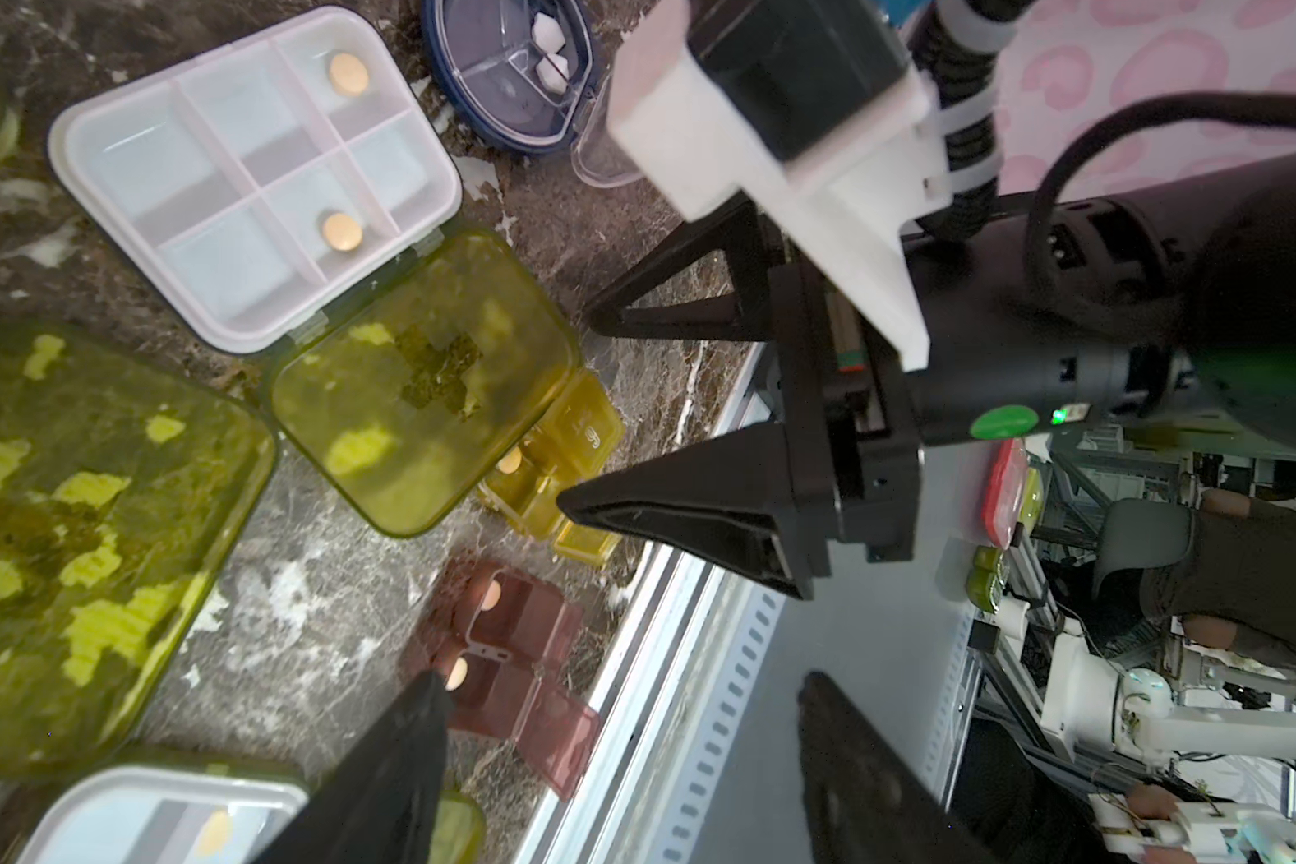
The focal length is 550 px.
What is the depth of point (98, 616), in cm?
15.1
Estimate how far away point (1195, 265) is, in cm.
11.8
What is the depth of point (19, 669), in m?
0.141
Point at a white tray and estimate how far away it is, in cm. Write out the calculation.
Pixel: (209, 160)
Endpoints: (127, 254), (398, 70)
Apparent size = sqrt((398 - 127)^2 + (254 - 70)^2) = 328 px
Physical size ≈ 9.3 cm
Depth = focal length * physical size / apparent size = 550 * 9.3 / 328 = 15.6 cm
